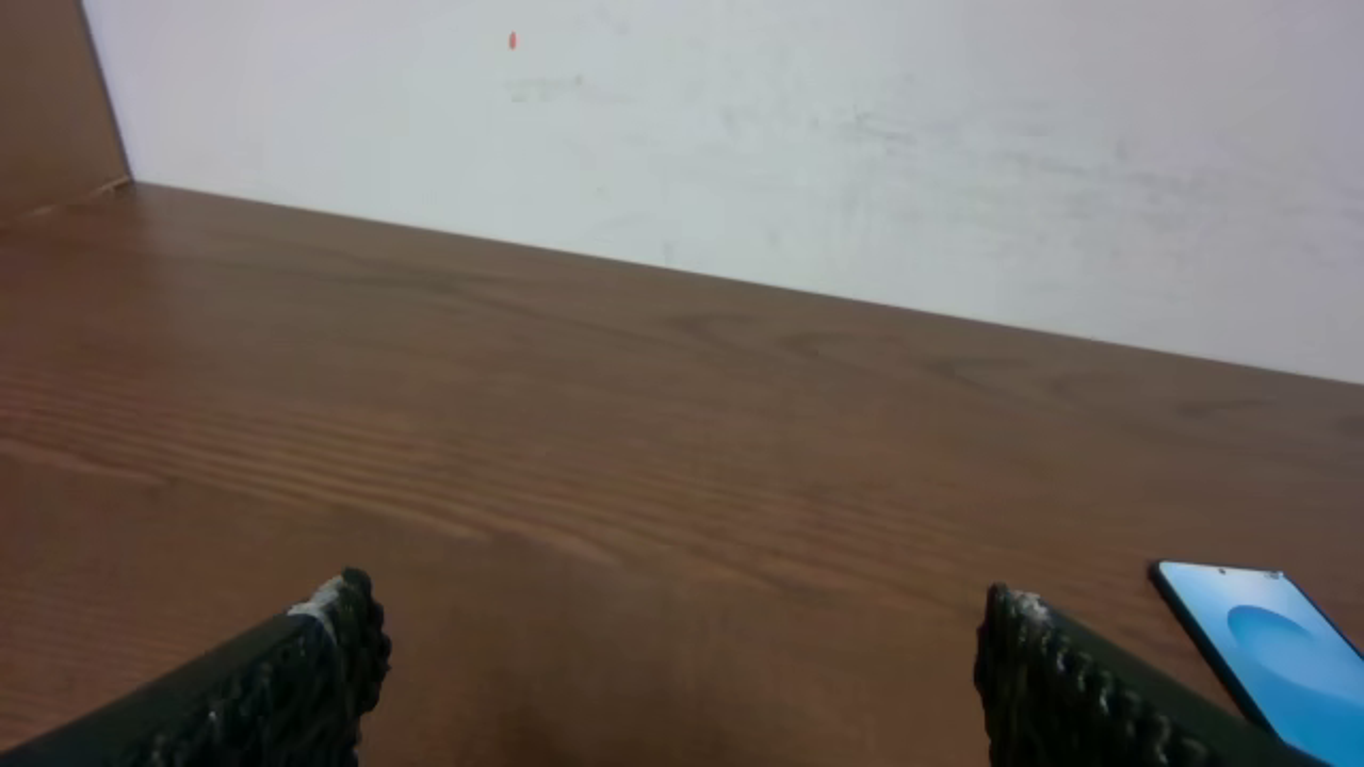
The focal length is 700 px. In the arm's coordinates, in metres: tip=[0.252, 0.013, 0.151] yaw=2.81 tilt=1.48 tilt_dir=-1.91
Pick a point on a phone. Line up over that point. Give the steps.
Phone: at (1286, 661)
Spot straight below the gripper: below the image
Gap right in the image: about 0.297 m
Gap up in the image: about 0.140 m
Image right, in the arm's axes = (cos(yaw), sin(yaw)) = (cos(2.81), sin(2.81)) = (-0.946, 0.326)
Image up, in the arm's axes = (-sin(yaw), cos(yaw)) = (-0.326, -0.946)
Move = gap right * image right + gap up * image up = 0.297 * (-0.946, 0.326) + 0.140 * (-0.326, -0.946) = (-0.327, -0.036) m
Goal = tip + move = (0.252, 0.013) + (-0.327, -0.036) = (-0.075, -0.023) m
Length of the move = sqrt((-0.327)^2 + (-0.036)^2) = 0.329 m
Already lined up (within 0.02 m)? 0.329 >= 0.02, so no
